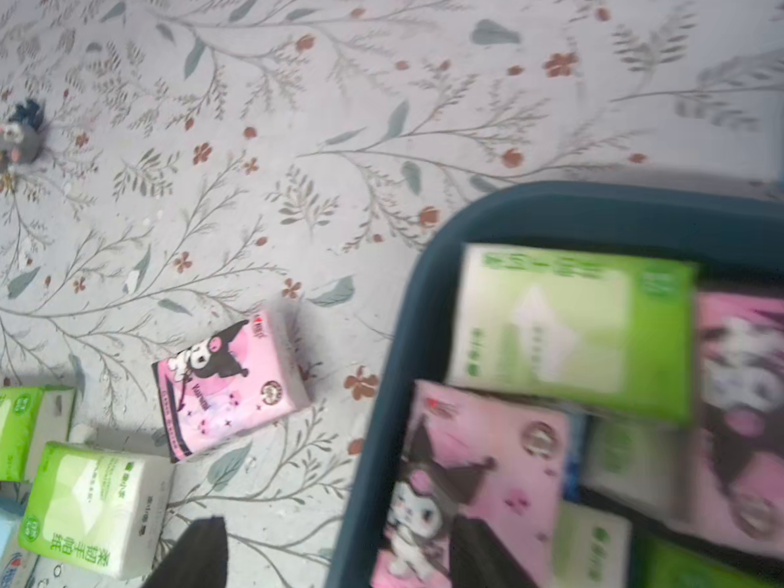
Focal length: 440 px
* **required vertical TCP shift to the green pack at (572,325), wrist frame (m; positive means up):** +0.013
* **the pink pack at (230,383) from gripper fingertips (m):** 0.137
* **the green pack at (572,325) left/right from fingers (m; positive means right):** +0.079
* **remaining end effector advance to the green pack at (572,325) (m):** 0.066
